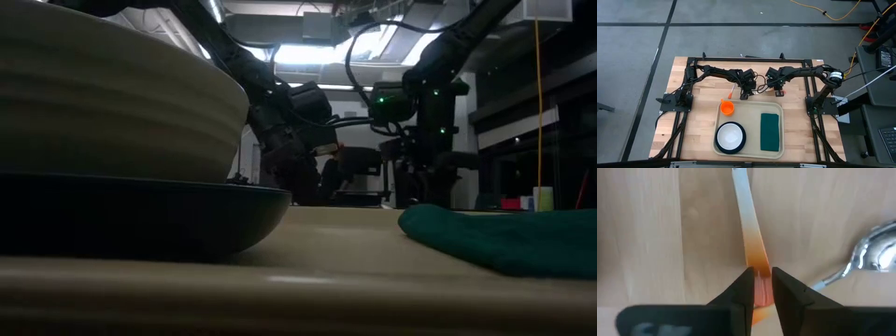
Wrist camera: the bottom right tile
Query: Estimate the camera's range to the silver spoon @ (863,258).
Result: about 11.5cm
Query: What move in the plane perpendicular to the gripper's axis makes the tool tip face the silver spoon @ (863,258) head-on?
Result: right by 7.9cm and up by 1.0cm
